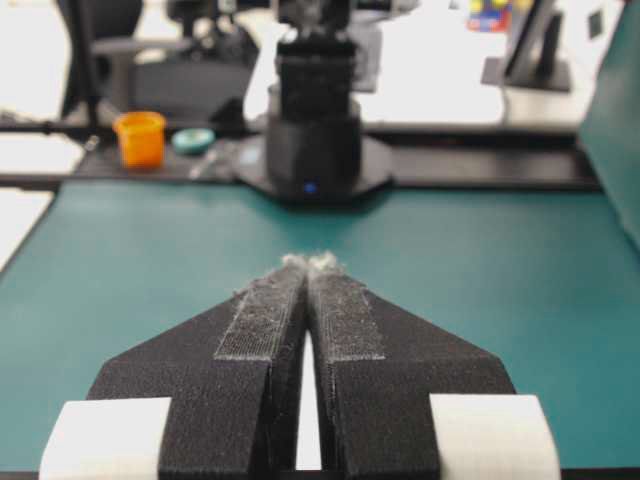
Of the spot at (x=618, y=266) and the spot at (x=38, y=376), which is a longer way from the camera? The spot at (x=618, y=266), it's more distant.
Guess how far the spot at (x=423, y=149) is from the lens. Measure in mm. It's 741 mm away.
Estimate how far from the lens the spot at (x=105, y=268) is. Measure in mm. 544 mm.
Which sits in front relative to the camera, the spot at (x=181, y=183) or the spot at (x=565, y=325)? The closer one is the spot at (x=565, y=325).
